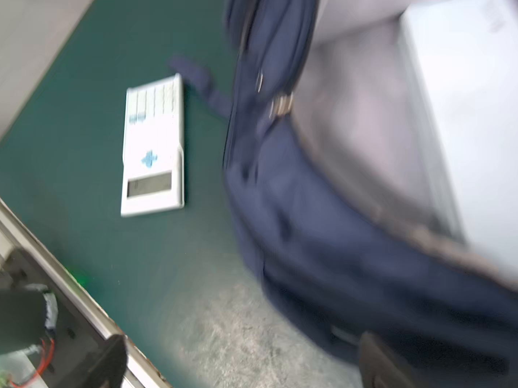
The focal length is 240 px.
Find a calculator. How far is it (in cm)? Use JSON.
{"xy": [152, 146], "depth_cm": 30.6}
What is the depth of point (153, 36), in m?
0.369
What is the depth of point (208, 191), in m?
0.282
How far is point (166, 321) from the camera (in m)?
0.260
